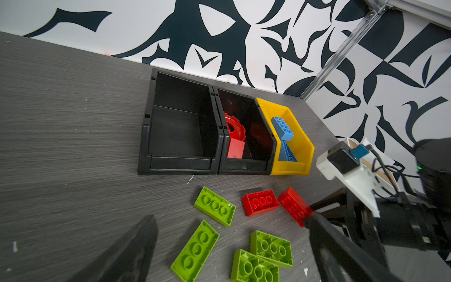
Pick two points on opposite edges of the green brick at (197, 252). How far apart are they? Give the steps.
True span ≈ 3.3 cm
Opposite edges: (185, 244), (206, 259)
Apparent span = √((206 − 185)² + (259 − 244)²) = 26 px
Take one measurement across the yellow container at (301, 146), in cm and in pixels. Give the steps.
True span ≈ 18.3 cm
Opposite edges: (282, 105), (295, 174)
Apparent span = √((295 − 282)² + (174 − 105)²) = 70 px
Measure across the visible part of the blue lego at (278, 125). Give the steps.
True span ≈ 7.0 cm
Opposite edges: (272, 117), (290, 139)
Apparent span = √((290 − 272)² + (139 − 117)²) = 28 px
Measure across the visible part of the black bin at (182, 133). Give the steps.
True span ≈ 12.1 cm
Opposite edges: (143, 121), (223, 129)
Apparent span = √((223 − 143)² + (129 − 121)²) = 80 px
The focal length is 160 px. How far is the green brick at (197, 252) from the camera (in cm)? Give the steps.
Depth = focal length × true span / apparent span = 160 × 3.3 / 26 = 20.3 cm
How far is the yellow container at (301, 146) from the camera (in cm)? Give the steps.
Depth = focal length × true span / apparent span = 160 × 18.3 / 70 = 41.8 cm
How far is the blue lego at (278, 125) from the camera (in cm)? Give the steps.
Depth = focal length × true span / apparent span = 160 × 7.0 / 28 = 40.0 cm
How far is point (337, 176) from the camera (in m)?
0.23
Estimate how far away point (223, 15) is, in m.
0.46
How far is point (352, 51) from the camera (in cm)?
71.5
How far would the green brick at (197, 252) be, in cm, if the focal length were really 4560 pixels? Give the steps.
Depth = focal length × true span / apparent span = 4560 × 3.3 / 26 = 578.8 cm
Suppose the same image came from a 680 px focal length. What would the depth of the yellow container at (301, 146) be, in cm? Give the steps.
Depth = focal length × true span / apparent span = 680 × 18.3 / 70 = 177.8 cm
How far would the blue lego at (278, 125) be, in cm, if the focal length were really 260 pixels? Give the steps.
Depth = focal length × true span / apparent span = 260 × 7.0 / 28 = 65.0 cm
